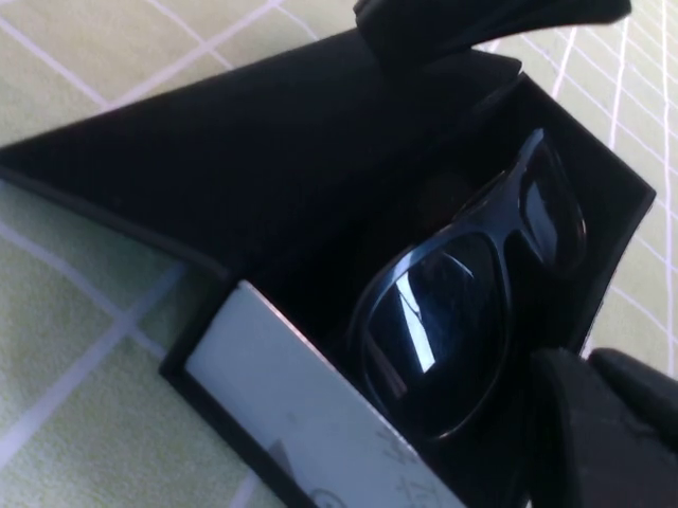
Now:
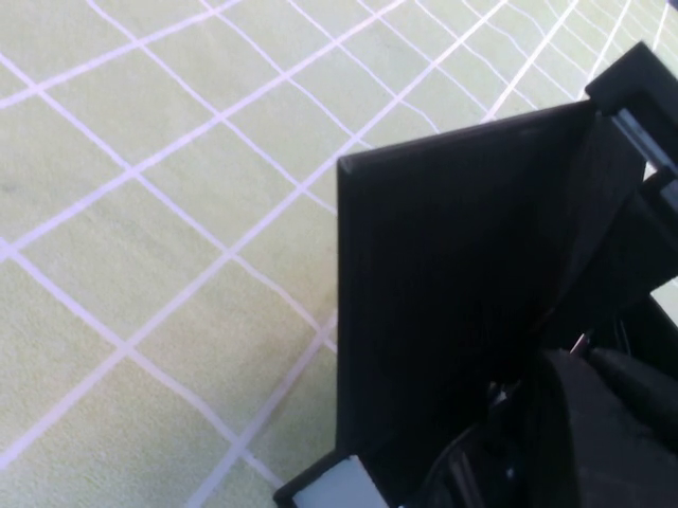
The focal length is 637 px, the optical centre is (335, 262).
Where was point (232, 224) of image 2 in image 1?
[118, 73]
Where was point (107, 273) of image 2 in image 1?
out of view
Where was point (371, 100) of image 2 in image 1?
out of view
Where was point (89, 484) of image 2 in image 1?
out of view
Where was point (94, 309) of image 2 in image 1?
out of view
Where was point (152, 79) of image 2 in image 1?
out of view
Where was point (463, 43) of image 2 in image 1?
out of view
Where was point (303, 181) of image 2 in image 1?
[212, 38]
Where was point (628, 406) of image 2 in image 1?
on the gripper
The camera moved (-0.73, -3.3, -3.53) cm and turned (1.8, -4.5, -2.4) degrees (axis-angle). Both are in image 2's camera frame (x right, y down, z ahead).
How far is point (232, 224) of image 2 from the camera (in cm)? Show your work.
Same point in image 1: (118, 73)
Lens distortion: small
With the camera's turn undone = (118, 73) rotated by (-1.8, 4.5, 2.4) degrees = (181, 91)
Parallax in y = 91 - 224 = -133 px
Pixels from centre = 91 - 262 = -171 px
Depth = (focal length × move down - pixels from centre × move ahead) / parallax = (637 × (-3.3) - (-171) × (-3.53)) / (-133) = (-2102.1 - 603.63) / (-133) = -2705.73 / (-133) = 20.3 cm
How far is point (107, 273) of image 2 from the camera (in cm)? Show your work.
Same point in image 1: out of view, so can't triangulate
Estimated depth ≈ 17.5 cm
